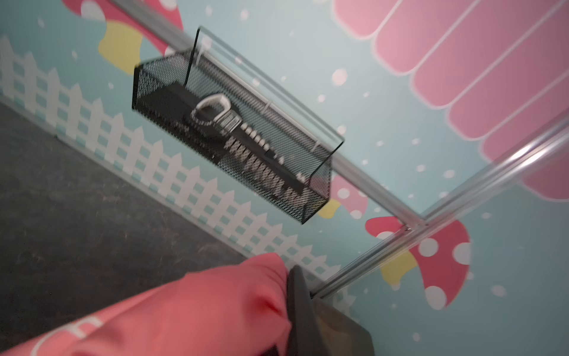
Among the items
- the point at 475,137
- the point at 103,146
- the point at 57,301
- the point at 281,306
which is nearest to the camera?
the point at 281,306

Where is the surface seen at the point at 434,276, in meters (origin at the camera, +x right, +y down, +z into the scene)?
(0.360, 0.224, 0.464)

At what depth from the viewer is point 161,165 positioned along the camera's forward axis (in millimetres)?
600

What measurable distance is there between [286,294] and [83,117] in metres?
0.758

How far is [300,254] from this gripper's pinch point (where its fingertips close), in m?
0.642

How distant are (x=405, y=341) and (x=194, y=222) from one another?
24.74 inches

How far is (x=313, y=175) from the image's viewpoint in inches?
19.29

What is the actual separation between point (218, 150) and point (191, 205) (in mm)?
377

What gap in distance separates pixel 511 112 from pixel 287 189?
1.565ft

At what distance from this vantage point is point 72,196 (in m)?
0.491

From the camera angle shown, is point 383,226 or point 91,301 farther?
point 383,226

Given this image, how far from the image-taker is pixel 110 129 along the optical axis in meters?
0.565

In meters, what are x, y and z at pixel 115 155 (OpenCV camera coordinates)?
(-0.497, -0.050, 0.600)

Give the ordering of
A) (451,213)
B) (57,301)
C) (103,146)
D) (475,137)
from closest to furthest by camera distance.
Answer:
(57,301) → (475,137) → (451,213) → (103,146)

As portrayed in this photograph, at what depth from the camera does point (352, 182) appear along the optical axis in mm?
518

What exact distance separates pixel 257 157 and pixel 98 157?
1.816 ft

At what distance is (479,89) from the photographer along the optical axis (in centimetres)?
39.6

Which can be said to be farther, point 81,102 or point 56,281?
point 81,102

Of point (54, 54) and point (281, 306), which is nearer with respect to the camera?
point (281, 306)

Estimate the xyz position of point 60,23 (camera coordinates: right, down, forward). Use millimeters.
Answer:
(-516, -327, 464)

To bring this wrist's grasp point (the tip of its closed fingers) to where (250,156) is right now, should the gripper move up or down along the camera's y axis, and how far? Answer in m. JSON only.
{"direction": "up", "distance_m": 0.081}

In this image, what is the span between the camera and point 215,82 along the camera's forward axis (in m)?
0.438

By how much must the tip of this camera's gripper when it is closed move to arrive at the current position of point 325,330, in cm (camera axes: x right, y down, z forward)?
(9.3, 25.3, 31.7)

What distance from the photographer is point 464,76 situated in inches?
15.40

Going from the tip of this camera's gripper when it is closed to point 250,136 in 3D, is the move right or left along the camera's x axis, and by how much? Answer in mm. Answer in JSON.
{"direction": "left", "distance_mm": 62}

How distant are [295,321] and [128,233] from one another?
0.604 metres

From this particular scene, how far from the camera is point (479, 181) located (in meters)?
0.457
